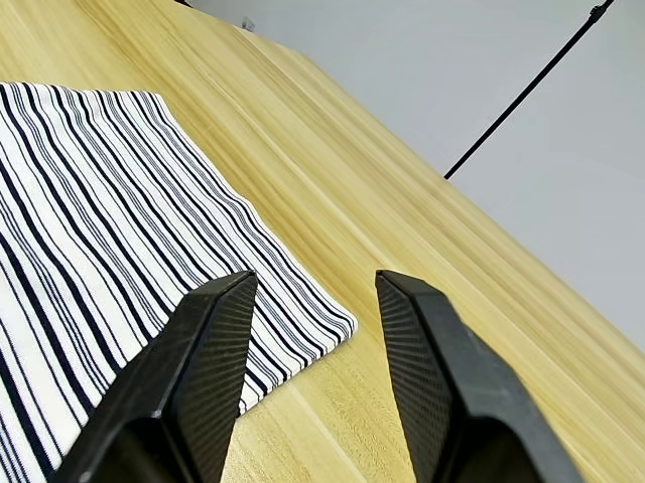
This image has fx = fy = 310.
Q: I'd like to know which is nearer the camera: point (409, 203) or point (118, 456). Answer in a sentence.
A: That would be point (118, 456).
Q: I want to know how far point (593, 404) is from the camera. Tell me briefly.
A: Approximately 38.1cm.
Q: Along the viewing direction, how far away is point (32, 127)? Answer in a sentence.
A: The depth is 22.3cm.
